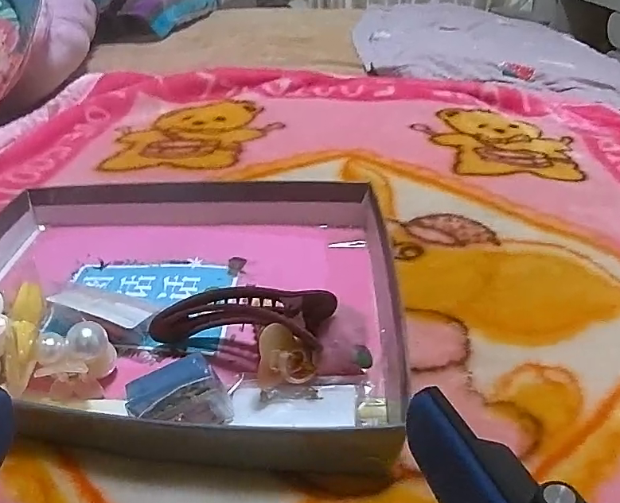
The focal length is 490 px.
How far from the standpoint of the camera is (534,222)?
403 millimetres

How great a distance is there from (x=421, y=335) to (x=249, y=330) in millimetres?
106

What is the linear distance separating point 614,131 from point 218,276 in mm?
608

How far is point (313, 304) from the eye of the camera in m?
0.24

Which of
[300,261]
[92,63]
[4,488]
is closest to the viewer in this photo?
[4,488]

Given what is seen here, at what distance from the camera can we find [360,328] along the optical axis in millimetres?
250

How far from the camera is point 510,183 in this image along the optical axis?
46.1 cm

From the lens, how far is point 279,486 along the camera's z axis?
0.679ft

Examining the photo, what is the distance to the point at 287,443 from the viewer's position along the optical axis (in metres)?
0.20

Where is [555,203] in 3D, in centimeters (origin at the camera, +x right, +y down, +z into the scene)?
(24.1, -4.5, 43.2)

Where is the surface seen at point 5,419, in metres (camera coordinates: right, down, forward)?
(-0.068, 0.039, 0.091)

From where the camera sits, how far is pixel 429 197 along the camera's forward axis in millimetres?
437

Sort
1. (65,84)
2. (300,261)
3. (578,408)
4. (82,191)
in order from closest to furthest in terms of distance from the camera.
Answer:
(578,408)
(300,261)
(82,191)
(65,84)

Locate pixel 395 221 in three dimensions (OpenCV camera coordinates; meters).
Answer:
(0.071, -0.025, 0.403)

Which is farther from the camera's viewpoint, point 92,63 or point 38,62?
point 92,63

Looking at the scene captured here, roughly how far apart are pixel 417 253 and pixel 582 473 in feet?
0.67

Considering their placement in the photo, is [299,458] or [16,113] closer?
[299,458]

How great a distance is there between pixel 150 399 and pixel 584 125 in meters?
0.67

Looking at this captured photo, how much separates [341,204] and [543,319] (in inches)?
7.01

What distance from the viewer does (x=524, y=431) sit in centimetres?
23.2

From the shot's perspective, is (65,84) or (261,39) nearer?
(65,84)

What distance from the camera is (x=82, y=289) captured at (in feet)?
0.96

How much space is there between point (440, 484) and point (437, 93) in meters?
0.65
